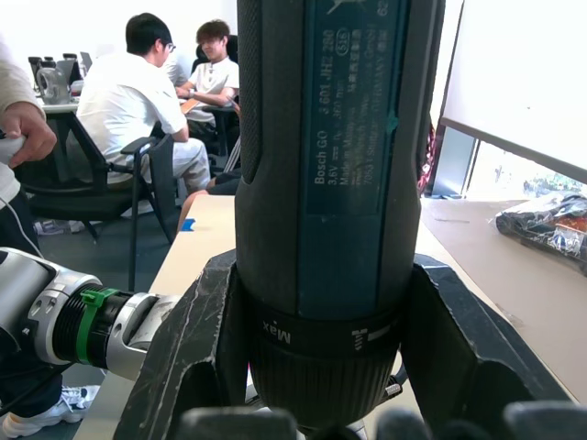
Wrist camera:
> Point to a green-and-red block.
I can't spot any green-and-red block.
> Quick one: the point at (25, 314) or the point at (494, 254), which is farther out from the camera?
The point at (494, 254)
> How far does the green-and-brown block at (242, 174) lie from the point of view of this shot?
The camera can't see the green-and-brown block from here.
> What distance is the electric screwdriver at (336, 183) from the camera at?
2.4 in
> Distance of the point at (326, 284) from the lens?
2.6 in
